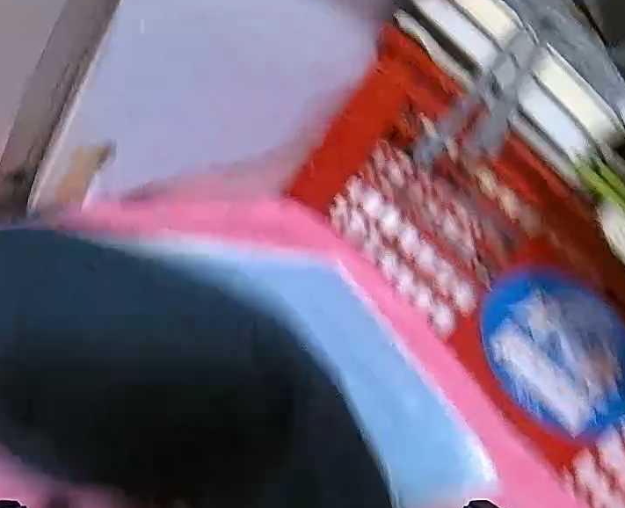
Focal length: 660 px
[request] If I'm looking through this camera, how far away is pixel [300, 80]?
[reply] The depth is 33.6 centimeters.
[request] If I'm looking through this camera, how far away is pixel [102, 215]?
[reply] The depth is 27.6 centimeters.
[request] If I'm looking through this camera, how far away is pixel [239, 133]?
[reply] The depth is 33.1 centimeters.
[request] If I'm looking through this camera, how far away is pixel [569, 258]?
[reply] The depth is 32.6 centimeters.
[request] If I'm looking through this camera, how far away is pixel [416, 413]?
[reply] The depth is 30.4 centimeters.
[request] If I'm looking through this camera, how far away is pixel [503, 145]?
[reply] The depth is 32.7 centimeters.
